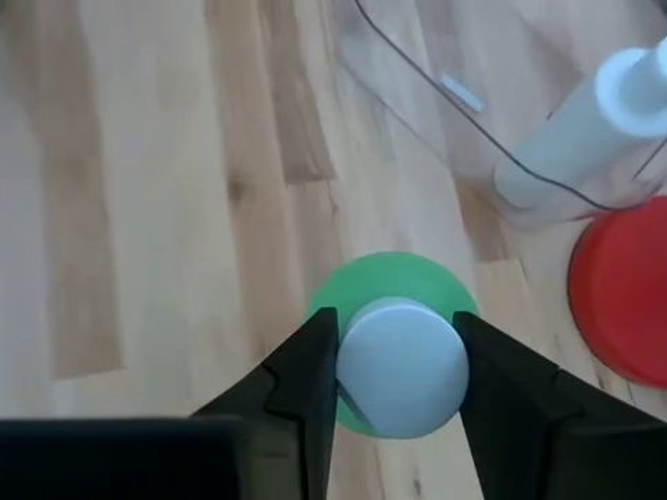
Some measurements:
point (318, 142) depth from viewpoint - 36 centimeters
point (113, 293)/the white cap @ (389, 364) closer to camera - the white cap @ (389, 364)
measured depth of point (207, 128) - 36 centimeters
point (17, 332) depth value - 32 centimeters
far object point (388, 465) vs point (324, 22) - point (324, 22)
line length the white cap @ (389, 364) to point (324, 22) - 36 centimeters
